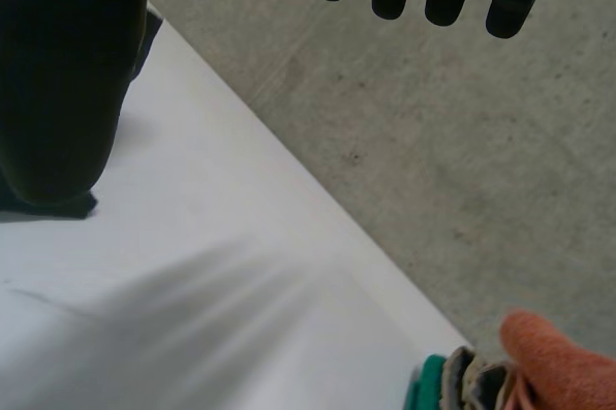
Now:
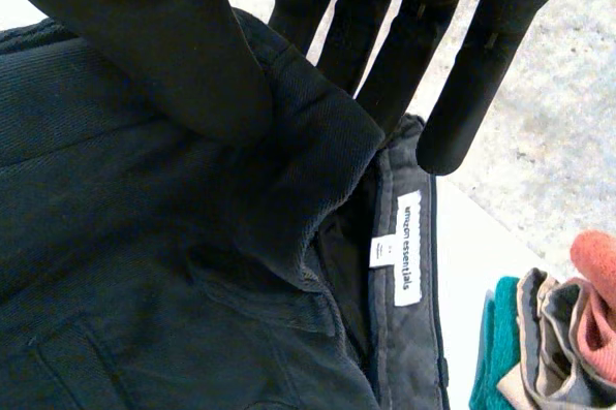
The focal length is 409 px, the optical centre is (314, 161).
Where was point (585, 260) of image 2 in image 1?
[513, 339]
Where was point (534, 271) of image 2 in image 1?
[462, 351]
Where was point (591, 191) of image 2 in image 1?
[523, 279]
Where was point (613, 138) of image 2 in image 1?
[543, 227]
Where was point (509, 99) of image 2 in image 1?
[449, 178]
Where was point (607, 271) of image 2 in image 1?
[534, 352]
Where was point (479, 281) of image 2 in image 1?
[406, 361]
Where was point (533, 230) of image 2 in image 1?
[466, 315]
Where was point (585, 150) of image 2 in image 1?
[518, 236]
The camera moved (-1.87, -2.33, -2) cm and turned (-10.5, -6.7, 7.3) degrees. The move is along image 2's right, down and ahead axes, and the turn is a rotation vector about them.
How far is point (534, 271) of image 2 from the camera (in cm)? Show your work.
Same point in image 1: (462, 351)
Lens distortion: small
Corrected for the turn = (462, 351) rotated by (10.5, 6.7, -7.3) degrees = (526, 251)
Disparity in y = 251 - 271 = -20 px
Pixels from centre = 251 - 161 = 90 px
Depth = (focal length * move down - pixels from centre * move ahead) / disparity = (409 * (-2.33) - 90 * (-2)) / (-20) = (-952.97 - (-180)) / (-20) = -772.97 / (-20) = 38.6 cm
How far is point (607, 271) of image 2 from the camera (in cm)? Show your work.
Same point in image 1: (534, 352)
Lens distortion: small
Corrected for the turn = (534, 352) rotated by (10.5, 6.7, -7.3) degrees = (603, 246)
Disparity in y = 246 - 271 = -25 px
Pixels from centre = 246 - 161 = 85 px
Depth = (focal length * move down - pixels from centre * move ahead) / disparity = (409 * (-2.33) - 85 * (-2)) / (-25) = (-952.97 - (-170)) / (-25) = -782.97 / (-25) = 31.3 cm
